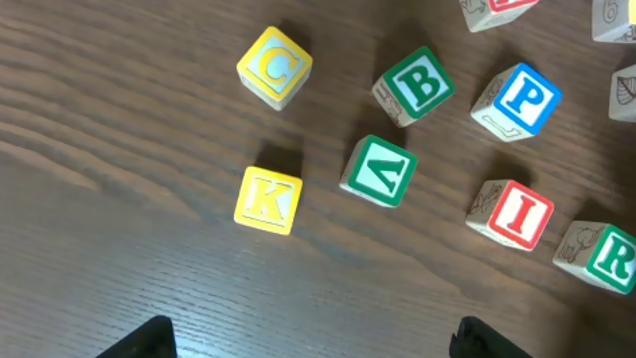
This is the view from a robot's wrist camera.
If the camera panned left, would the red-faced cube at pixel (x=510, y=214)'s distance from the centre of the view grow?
Yes
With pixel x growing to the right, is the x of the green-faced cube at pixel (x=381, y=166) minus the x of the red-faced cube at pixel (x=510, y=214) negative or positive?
Negative
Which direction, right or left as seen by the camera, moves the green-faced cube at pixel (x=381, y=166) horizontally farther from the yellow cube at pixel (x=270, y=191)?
Right
